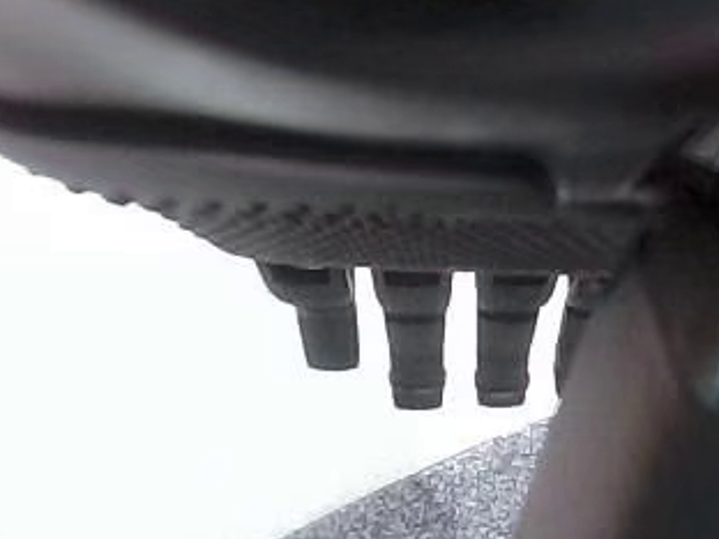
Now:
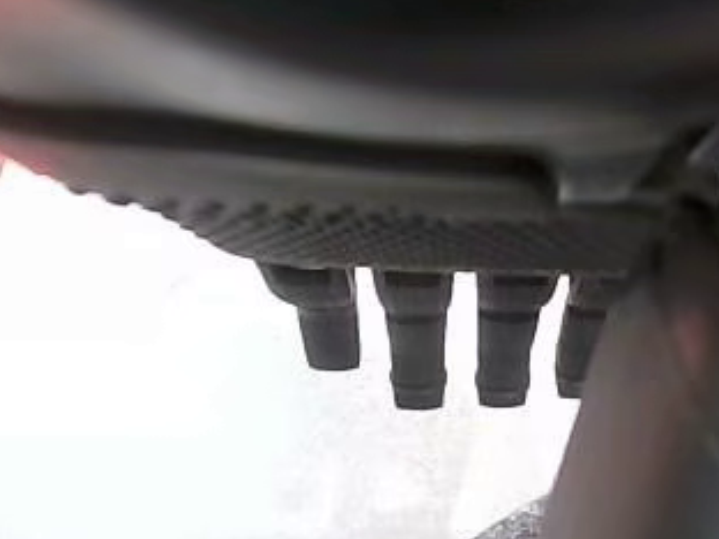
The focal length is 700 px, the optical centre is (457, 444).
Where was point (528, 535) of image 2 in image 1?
[518, 455]
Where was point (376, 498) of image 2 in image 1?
[374, 397]
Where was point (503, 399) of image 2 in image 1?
on the gripper
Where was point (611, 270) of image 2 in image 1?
on the gripper
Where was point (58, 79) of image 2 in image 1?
on the gripper
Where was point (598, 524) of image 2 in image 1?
on the gripper
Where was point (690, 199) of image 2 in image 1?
on the gripper
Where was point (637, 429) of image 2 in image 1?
on the gripper
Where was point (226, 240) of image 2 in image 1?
on the gripper
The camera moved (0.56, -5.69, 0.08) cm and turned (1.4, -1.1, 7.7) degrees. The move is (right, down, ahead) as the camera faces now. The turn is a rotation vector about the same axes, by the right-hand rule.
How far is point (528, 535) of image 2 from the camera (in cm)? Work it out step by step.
Match in image 1: (518, 455)
Lens distortion: small
Without the rotation = (518, 455) rotated by (-1.4, 1.1, -7.7) degrees = (534, 463)
Disparity in y = 463 − 535 = -72 px
Pixels from centre = 463 − 444 = 19 px
Depth = (focal length × move down − pixels from centre × move ahead) / disparity = (700 × (-5.69) − 19 × 0.08) / (-72) = (-3983 − 1.52) / (-72) = -3984.52 / (-72) = 55.3 cm
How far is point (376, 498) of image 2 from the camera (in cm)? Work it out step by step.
Match in image 1: (374, 397)
Lens distortion: small
Without the rotation = (374, 397) rotated by (-1.4, 1.1, -7.7) degrees = (383, 425)
Disparity in y = 425 − 498 = -73 px
Pixels from centre = 425 − 444 = -19 px
Depth = (focal length × move down − pixels from centre × move ahead) / disparity = (700 × (-5.69) − (-19) × 0.08) / (-73) = (-3983 − (-1.52)) / (-73) = -3981.48 / (-73) = 54.5 cm
